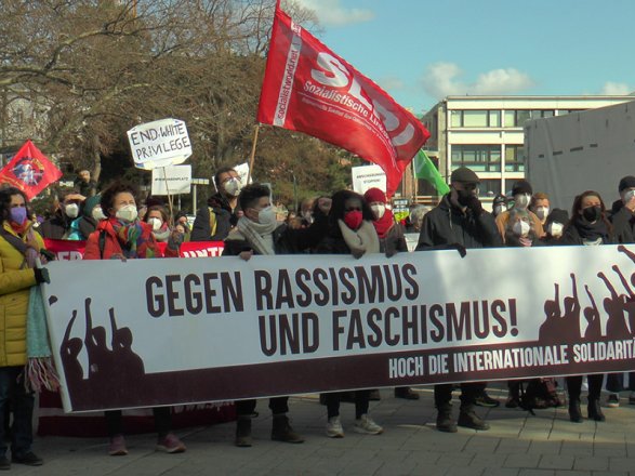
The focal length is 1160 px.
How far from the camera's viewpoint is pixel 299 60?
10784 mm

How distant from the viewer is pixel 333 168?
73426mm

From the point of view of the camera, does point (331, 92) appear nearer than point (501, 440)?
No

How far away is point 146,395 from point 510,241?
3.84m

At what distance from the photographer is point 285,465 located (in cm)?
749

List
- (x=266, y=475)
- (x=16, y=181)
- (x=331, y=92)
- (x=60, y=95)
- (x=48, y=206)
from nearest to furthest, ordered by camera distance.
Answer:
(x=266, y=475) → (x=331, y=92) → (x=16, y=181) → (x=60, y=95) → (x=48, y=206)

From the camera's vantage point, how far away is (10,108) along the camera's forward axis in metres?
27.8

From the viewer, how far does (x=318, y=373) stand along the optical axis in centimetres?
813

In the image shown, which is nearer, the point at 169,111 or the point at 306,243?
the point at 306,243

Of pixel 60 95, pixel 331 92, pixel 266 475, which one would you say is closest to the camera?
pixel 266 475

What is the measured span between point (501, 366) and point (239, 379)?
2019 millimetres

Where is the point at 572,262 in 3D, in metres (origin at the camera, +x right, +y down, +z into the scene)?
(1.94, 0.19, 8.91)

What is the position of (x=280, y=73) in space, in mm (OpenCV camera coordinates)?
(-343, -1536, 10784)

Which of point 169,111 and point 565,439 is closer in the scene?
point 565,439

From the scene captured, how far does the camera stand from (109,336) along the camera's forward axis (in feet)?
25.0

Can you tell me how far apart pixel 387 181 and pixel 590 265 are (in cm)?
274

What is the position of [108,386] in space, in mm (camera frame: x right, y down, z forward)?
(-1377, 981, 7592)

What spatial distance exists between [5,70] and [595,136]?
33.7 ft

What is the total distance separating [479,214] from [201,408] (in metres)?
2.63

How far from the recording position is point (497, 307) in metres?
8.68

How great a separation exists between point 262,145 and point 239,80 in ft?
82.7

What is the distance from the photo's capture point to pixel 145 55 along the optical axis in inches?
878

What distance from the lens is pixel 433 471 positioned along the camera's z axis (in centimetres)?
728
